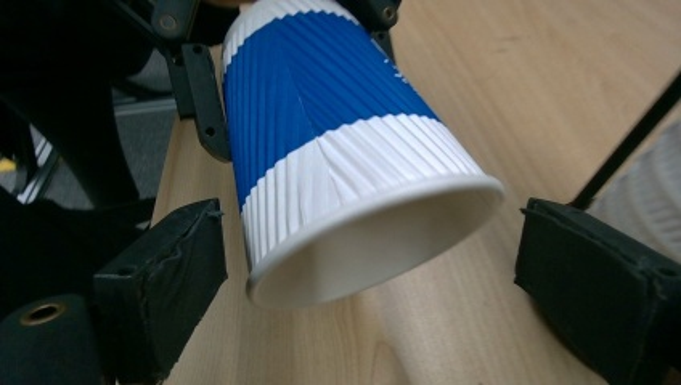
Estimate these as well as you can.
How far off is the surface at 407,310 from the surface at 185,24? Tell me briefly. -> The 3D distance between the surface at 185,24 and the surface at 407,310 comes to 0.162 meters.
How far off is the surface at 164,363 from the surface at 37,113? Tell me briefly. -> The 3D distance between the surface at 37,113 and the surface at 164,363 comes to 0.416 meters.
How far off is the surface at 138,352 from the surface at 574,300? Tell me briefly. -> The 3D distance between the surface at 574,300 and the surface at 138,352 comes to 0.084 meters.
